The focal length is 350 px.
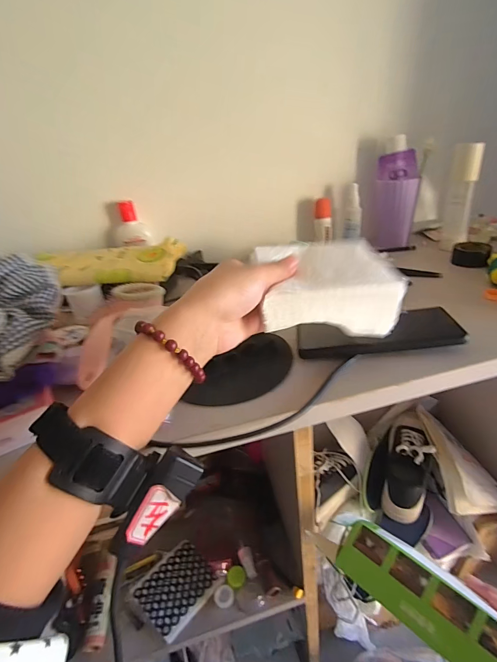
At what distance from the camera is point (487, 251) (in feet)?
1.664

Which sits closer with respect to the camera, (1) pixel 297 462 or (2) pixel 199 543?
(1) pixel 297 462

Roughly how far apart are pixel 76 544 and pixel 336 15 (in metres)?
0.729

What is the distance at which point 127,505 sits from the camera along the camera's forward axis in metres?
0.228

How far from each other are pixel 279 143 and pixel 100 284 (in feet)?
1.308

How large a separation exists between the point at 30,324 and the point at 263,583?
0.438m

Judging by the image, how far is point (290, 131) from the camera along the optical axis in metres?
0.629

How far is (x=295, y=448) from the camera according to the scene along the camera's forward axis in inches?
13.03

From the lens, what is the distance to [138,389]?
229 millimetres

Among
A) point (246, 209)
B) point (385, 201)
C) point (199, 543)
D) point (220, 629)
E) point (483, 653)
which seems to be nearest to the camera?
point (483, 653)

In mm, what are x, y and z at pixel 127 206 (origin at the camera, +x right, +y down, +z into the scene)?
(-184, -193, 579)

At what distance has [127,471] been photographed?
9.01 inches

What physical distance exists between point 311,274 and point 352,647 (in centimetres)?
84.3

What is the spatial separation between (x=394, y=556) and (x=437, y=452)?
1.913 ft

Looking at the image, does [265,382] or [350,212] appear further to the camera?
[350,212]

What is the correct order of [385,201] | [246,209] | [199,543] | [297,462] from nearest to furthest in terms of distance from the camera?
[297,462] < [199,543] < [385,201] < [246,209]

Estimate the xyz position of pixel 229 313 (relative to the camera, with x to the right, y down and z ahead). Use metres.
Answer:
(-0.012, -0.012, 0.254)

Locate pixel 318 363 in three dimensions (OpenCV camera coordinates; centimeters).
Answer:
(7.3, 3.4, 34.9)

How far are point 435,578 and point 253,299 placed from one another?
24.2 cm

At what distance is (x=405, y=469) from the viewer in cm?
73.1

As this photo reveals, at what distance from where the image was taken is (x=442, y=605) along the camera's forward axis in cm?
22.5

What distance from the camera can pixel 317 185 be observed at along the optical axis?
0.654 metres

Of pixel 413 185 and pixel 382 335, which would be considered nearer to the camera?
pixel 382 335
